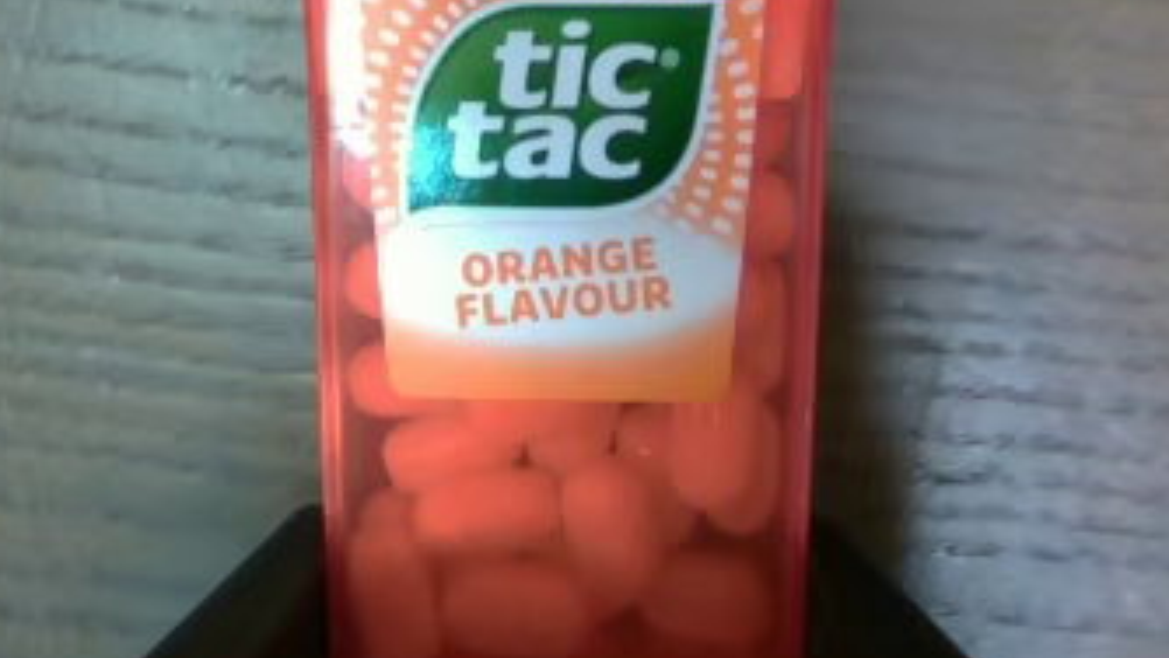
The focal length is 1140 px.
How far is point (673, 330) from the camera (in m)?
0.077
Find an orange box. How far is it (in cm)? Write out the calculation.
Position in the image: (572, 22)
Edges: (320, 306), (817, 306)
Size in pixels = 817 - 320 = 497 px
Actual size ≈ 3.4 cm
Distance from the camera = focal length × actual size / size in pixels = 1140 × 3.4 / 497 = 7.8 cm
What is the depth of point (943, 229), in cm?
9.5
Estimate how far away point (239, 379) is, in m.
0.098
